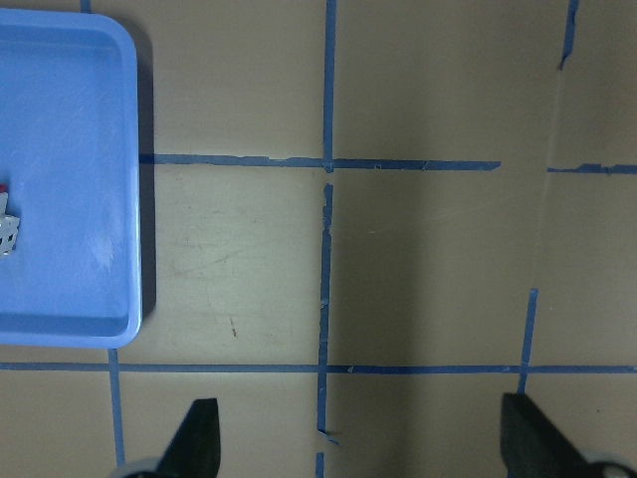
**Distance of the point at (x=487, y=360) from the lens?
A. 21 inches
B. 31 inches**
A.

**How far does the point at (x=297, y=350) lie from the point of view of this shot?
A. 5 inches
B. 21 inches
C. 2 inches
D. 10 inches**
B.

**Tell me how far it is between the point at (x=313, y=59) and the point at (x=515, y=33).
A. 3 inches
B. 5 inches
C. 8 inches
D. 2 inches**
C.

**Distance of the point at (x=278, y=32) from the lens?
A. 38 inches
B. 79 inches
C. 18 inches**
C.

